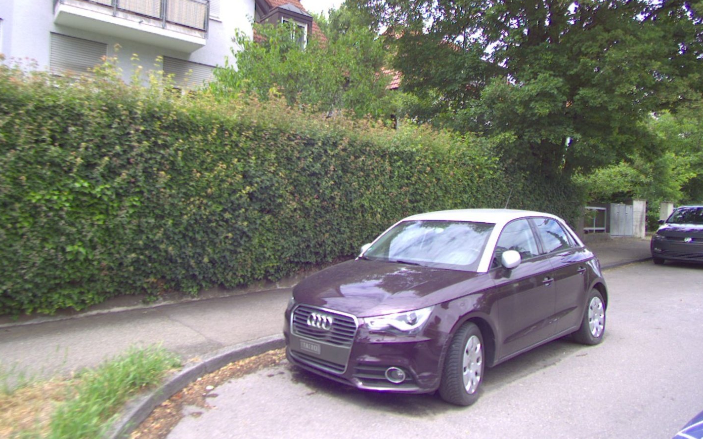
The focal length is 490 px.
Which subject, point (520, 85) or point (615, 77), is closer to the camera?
point (615, 77)

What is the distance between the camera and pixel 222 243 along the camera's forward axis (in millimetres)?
6272

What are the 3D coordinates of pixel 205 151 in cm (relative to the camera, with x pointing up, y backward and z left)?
(82, -593, 182)

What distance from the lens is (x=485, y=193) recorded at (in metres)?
10.8

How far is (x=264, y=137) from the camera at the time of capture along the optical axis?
6671mm

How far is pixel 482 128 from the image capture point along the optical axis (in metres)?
13.0

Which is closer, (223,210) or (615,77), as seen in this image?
(223,210)

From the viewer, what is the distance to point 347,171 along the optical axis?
7783 mm

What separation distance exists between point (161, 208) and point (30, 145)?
1.50 metres

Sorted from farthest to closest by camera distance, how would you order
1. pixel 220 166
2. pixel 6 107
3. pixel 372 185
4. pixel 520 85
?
pixel 520 85 > pixel 372 185 > pixel 220 166 > pixel 6 107

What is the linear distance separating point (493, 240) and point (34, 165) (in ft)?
14.5

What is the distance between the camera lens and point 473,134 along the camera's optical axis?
11544 millimetres

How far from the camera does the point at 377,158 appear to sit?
8433 millimetres

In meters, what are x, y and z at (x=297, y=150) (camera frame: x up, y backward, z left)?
(0.97, -7.05, 0.79)

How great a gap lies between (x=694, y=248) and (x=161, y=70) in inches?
469

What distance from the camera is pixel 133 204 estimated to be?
210 inches

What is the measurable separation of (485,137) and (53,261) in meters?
11.3

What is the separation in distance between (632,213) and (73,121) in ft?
60.5

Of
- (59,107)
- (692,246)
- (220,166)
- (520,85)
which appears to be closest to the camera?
(59,107)

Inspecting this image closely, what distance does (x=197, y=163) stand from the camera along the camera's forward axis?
5847 millimetres

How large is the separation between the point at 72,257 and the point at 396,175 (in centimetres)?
532

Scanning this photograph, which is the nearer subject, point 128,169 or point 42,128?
point 42,128

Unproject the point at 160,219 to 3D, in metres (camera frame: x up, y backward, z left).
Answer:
(0.00, -5.57, 2.24)
